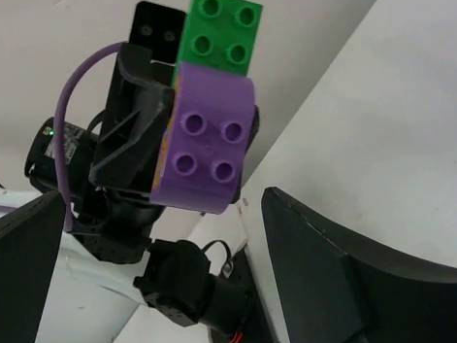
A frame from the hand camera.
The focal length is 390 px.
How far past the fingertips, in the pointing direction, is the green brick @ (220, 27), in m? 0.05 m ahead.
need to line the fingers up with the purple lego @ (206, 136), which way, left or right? The answer is right.
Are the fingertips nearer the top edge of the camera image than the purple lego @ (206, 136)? No.
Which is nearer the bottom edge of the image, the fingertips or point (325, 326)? Point (325, 326) is closer to the bottom edge than the fingertips.
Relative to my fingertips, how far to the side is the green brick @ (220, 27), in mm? Something like 23 mm to the right.
